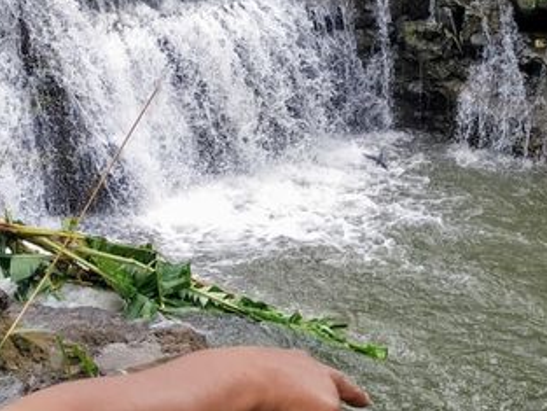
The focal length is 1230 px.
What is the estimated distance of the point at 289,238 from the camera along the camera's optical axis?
7.57 m

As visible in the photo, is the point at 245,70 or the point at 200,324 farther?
the point at 245,70

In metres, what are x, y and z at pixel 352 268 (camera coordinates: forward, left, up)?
(7.17, -0.45, -0.36)

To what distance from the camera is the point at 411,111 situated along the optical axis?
9.80 metres

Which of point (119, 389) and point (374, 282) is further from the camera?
point (374, 282)

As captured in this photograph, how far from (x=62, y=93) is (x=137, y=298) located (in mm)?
3184

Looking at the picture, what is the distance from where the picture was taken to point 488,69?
370 inches

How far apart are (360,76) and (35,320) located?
5.30 metres

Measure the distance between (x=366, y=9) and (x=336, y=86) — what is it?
661 millimetres

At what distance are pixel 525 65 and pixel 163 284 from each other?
4.79 metres

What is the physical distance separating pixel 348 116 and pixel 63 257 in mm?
4792

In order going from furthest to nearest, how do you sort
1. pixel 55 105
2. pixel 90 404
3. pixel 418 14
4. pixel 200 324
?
pixel 418 14 > pixel 55 105 > pixel 200 324 > pixel 90 404

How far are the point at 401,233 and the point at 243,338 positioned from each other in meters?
2.43

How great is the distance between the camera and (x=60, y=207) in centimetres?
805

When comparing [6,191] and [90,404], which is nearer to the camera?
[90,404]

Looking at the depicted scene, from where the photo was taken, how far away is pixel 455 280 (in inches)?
280

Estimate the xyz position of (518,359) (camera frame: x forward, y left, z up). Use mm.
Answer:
(6290, -1212, -768)

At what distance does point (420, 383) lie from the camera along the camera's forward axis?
19.6 feet

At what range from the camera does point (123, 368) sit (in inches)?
173

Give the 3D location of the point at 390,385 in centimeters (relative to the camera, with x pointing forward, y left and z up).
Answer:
(593, -55, -86)

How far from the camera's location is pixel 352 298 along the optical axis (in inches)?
269

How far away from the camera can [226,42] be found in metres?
9.03

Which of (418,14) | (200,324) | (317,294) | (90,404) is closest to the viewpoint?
(90,404)
